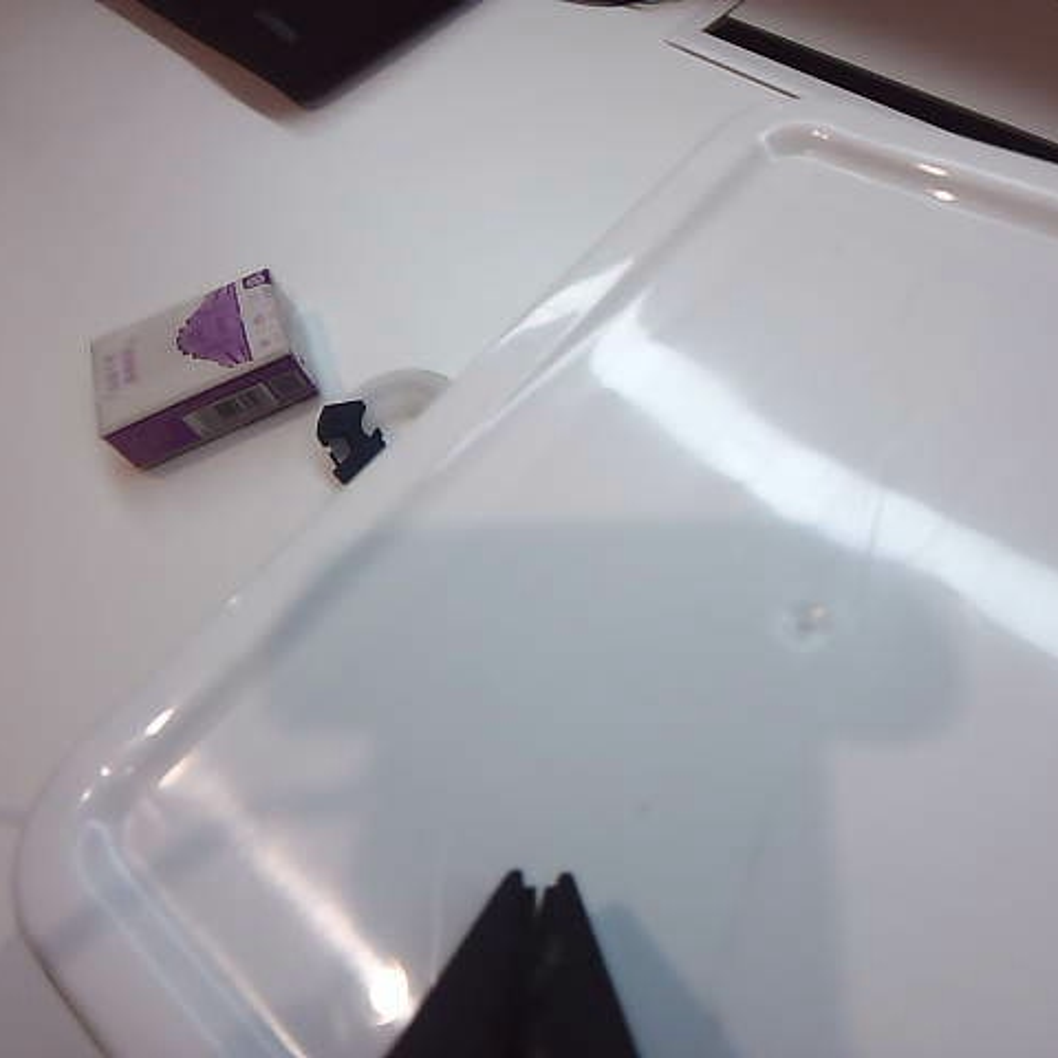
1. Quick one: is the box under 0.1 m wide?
yes
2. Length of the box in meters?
0.073 m
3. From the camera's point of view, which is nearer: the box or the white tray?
the white tray
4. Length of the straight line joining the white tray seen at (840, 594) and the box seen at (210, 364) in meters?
0.237 m
